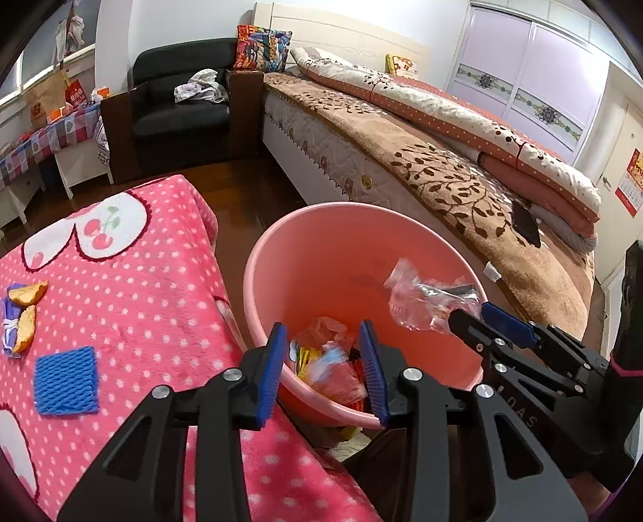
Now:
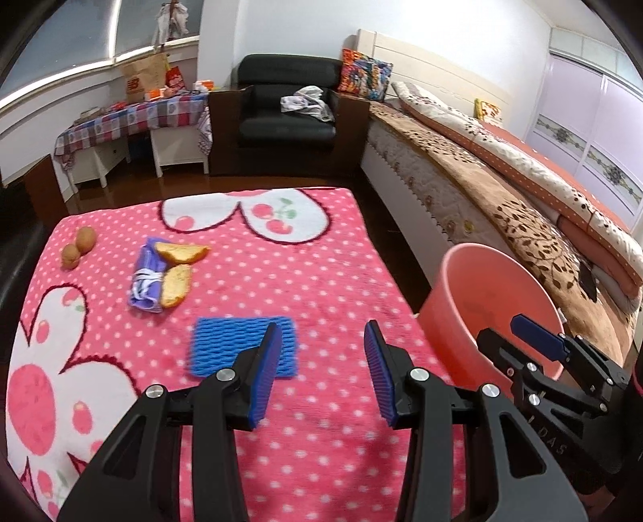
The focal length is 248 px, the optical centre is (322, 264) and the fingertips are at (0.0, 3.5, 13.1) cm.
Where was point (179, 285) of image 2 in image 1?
[29, 327]
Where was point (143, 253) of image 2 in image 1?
[5, 304]
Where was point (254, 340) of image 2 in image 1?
[65, 375]
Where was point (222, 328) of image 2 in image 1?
[48, 366]
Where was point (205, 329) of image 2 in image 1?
[40, 368]
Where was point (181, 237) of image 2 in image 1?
[34, 276]
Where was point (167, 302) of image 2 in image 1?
[19, 347]
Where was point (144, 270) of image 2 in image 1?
[5, 320]
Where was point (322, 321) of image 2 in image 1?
[121, 346]
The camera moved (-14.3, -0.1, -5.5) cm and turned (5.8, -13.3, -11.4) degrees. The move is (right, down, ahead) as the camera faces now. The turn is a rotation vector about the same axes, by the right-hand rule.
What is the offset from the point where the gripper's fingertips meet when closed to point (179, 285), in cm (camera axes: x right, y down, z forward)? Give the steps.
Same point in image 1: (29, 327)
Lens distortion: too large to triangulate
Depth ≈ 22.5 cm
Right of the camera ≈ -14.8 cm
Down from the camera ≈ 2.1 cm
Offset = (right, down, depth) − fingertips = (-14.8, 2.1, 22.5) − (0.0, 3.5, 13.1) = (-14.8, -1.4, 9.4) cm
If I closed now, would that point be between the fingertips? no
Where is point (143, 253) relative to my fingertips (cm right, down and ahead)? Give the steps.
Same point in image 1: (5, 304)
Lens distortion: too large to triangulate
Depth ≈ 21.6 cm
Right of the camera ≈ -19.3 cm
Down from the camera ≈ -1.2 cm
Offset = (right, down, depth) − fingertips = (-19.3, -1.2, 21.6) − (0.0, 3.5, 13.1) = (-19.3, -4.7, 8.5) cm
If I closed now, would that point be between the fingertips? no
